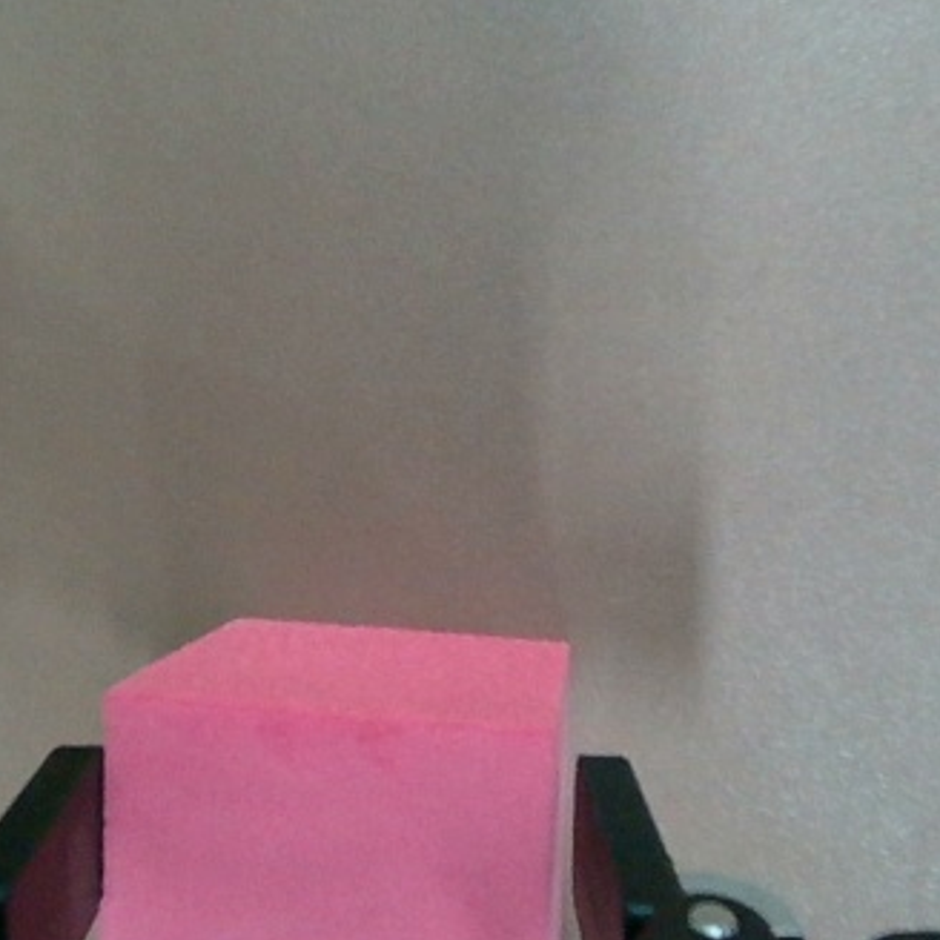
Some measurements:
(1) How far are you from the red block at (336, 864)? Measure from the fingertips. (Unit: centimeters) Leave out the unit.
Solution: 2.2
